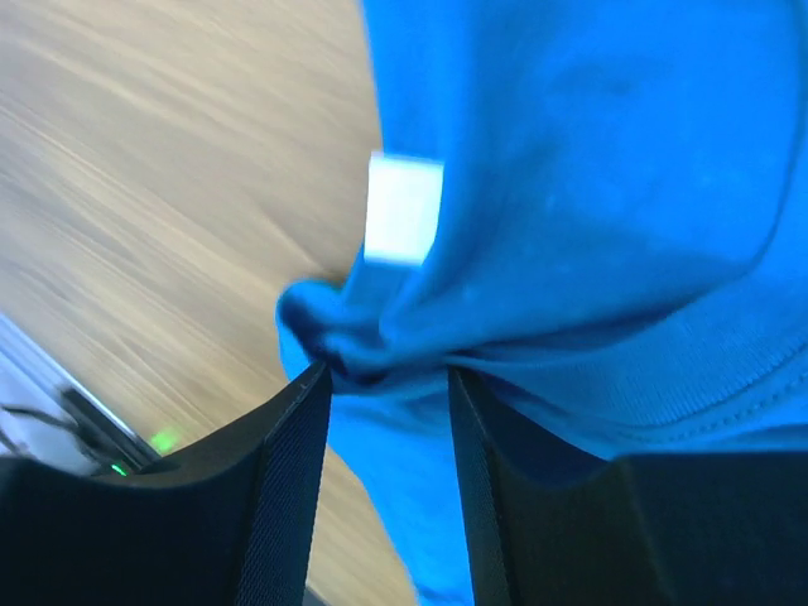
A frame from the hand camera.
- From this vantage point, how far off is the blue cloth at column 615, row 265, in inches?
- 4.2 inches.
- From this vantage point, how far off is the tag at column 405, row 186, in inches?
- 4.8 inches.
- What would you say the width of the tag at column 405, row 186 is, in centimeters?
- 1.9 centimeters.
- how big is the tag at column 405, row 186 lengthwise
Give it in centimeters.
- 2.7 centimeters.
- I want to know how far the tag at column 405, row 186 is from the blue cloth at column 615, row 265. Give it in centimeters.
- 5.2 centimeters.
